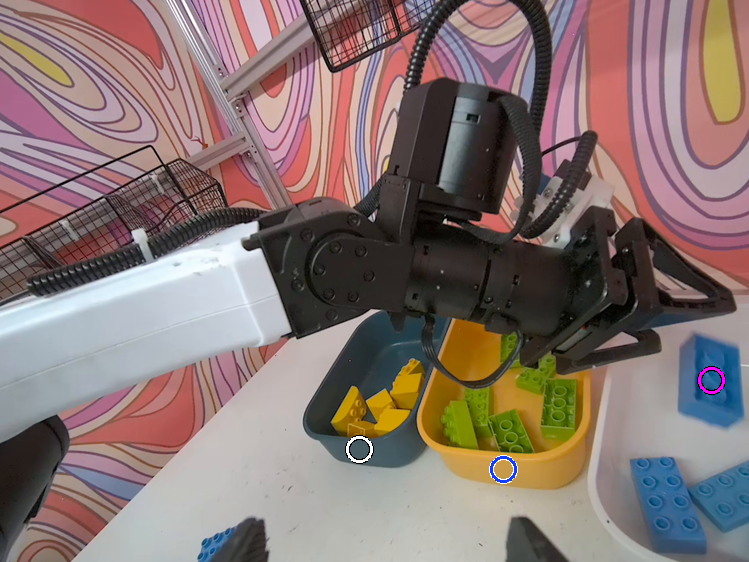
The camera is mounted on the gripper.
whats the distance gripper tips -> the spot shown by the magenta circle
33.3 centimeters
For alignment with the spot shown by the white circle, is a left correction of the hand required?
yes
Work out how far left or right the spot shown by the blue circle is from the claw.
11.4 centimeters right
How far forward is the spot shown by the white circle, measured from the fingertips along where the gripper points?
25.6 centimeters
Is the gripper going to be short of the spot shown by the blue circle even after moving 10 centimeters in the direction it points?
yes
